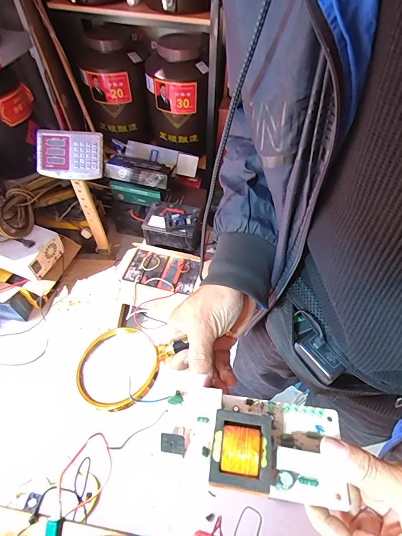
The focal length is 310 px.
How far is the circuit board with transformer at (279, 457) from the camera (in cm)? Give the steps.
Edge pixels: (182, 408), (339, 436)
Real span ≈ 13.8 cm
Apparent span = √((339 − 182)² + (436 − 408)²) = 159 px
Depth = focal length × real span ÷ apparent span = 310 × 13.8 ÷ 159 = 26.9 cm
